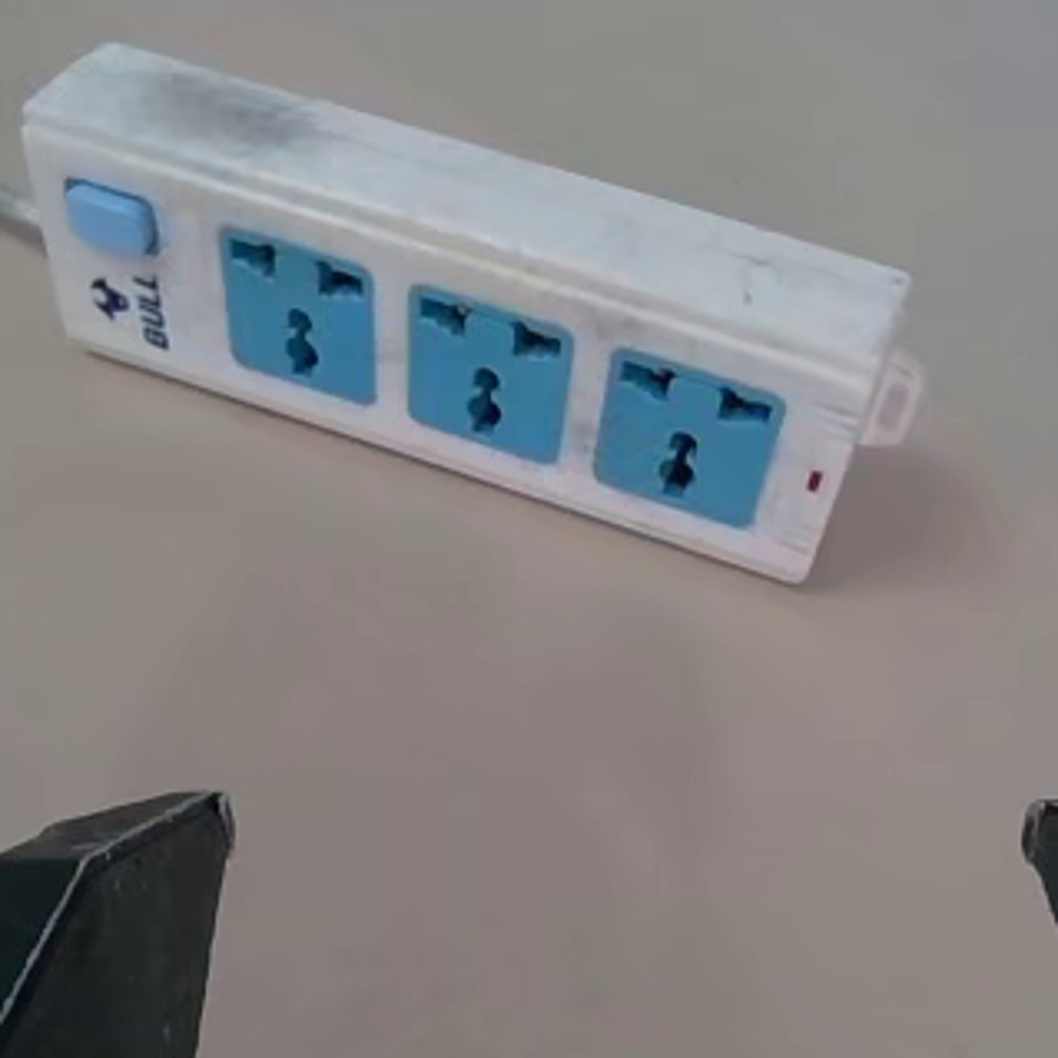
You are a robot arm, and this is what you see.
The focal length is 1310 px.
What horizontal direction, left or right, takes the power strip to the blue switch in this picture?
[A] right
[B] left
B

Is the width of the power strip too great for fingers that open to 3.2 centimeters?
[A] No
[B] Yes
B

